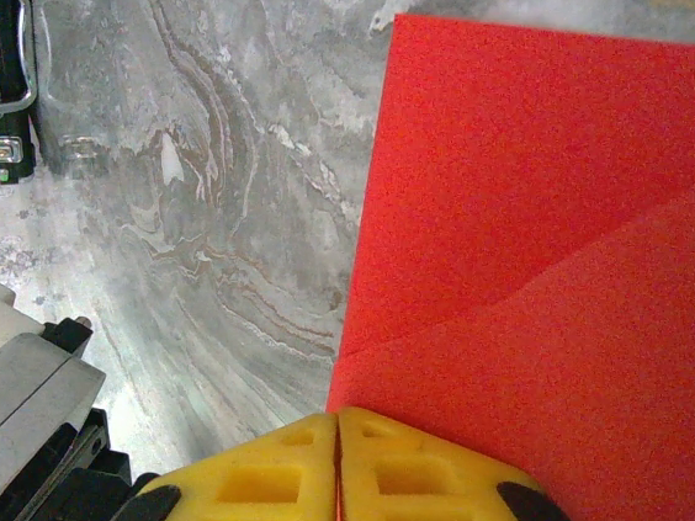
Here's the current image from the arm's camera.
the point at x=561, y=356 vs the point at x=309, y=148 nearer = The point at x=561, y=356
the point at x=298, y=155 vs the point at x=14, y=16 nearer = The point at x=298, y=155
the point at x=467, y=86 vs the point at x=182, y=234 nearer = The point at x=467, y=86
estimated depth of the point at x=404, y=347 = 8 cm
